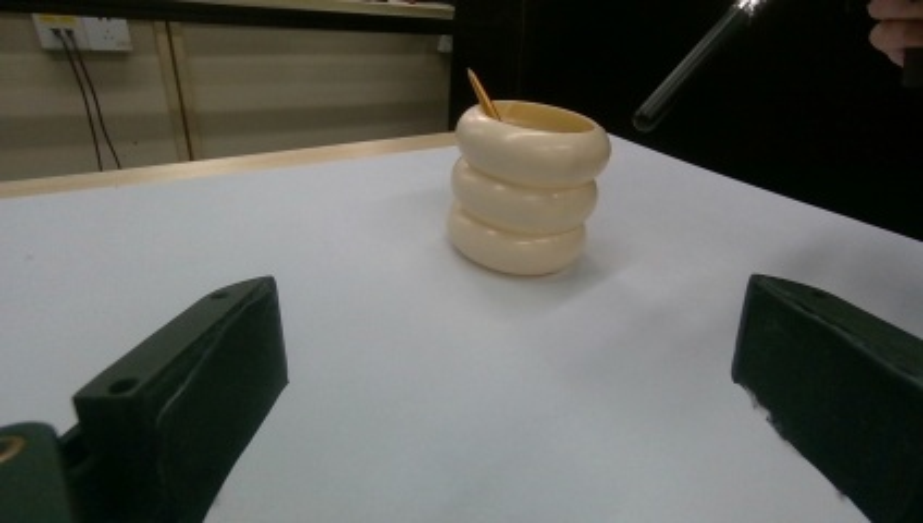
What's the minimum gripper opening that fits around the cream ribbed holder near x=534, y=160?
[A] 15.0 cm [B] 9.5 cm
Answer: B
